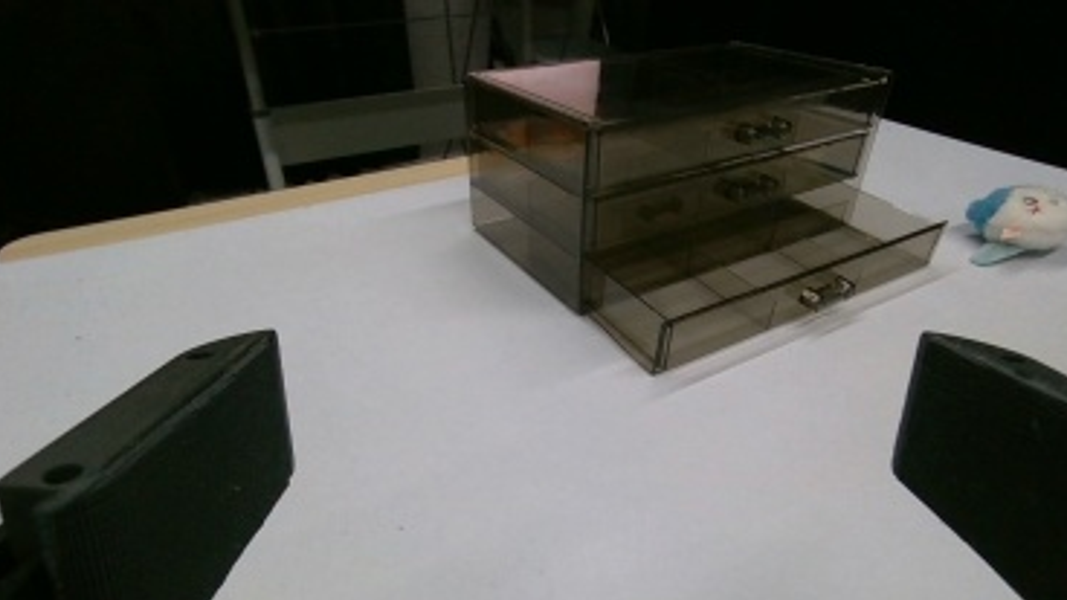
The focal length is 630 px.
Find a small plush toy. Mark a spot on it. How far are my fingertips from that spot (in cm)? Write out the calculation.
Where the fingertips would meet: pixel (607, 359), depth ≈ 11.2 cm
Small plush toy: pixel (1027, 218), depth ≈ 40.1 cm
Ahead = object depth - fingertip depth = 40.1 - 11.2 = 28.9 cm
Right of the fingertips ≈ 29.6 cm
Down from the fingertips ≈ -8.5 cm
Total distance = sqrt(ahead^2 + right^2 + down^2) = sqrt(28.9^2 + 29.6^2 + (-8.5)^2) = 42.2 cm
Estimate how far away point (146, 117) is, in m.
1.325
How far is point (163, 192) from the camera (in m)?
1.414
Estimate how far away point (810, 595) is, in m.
0.213
